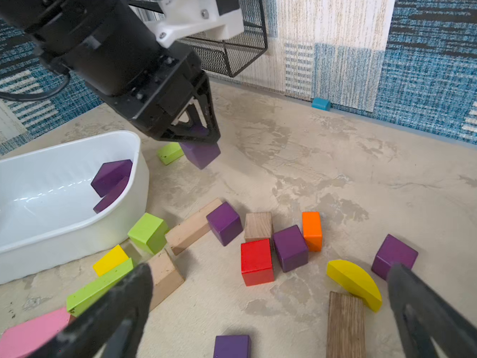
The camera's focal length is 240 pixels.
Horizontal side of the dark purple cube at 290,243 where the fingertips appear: left
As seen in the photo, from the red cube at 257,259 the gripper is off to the right.
